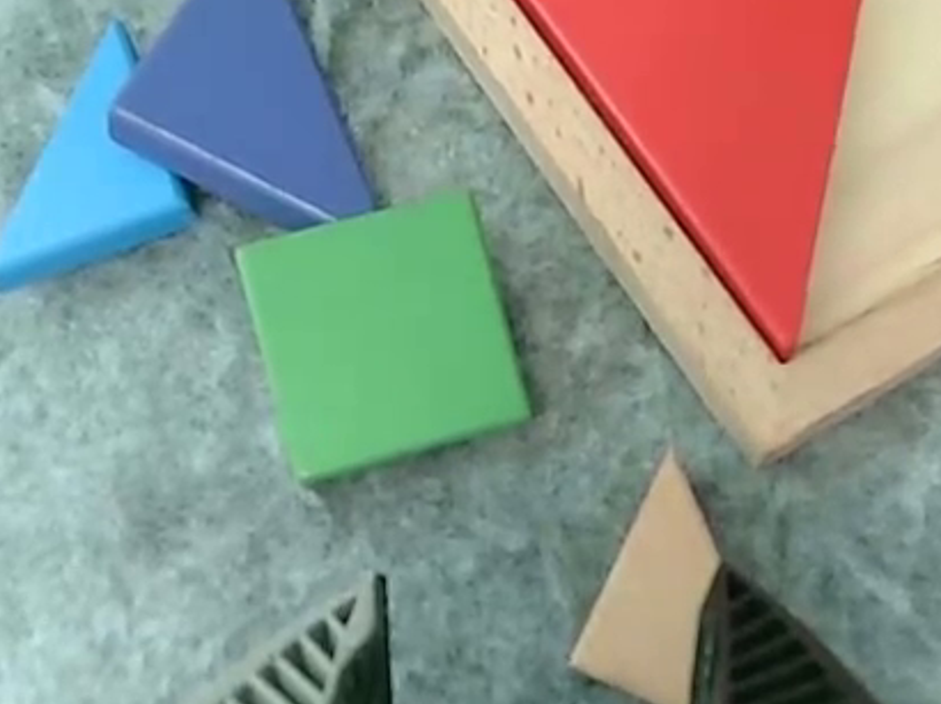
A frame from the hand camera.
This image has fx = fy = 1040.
Measure the width of the green square located at (382, 335) from the image. Answer in centimeters.
3.1 cm
I'd like the distance from the camera to the green square located at (382, 335). Answer in centimeters.
13.1 cm
Distance, the dark blue triangle located at (244, 97) to the small tan triangle located at (652, 599), in centimeters?
8.8 cm
the depth at the small tan triangle located at (652, 599), in centimeters?
13.0 cm
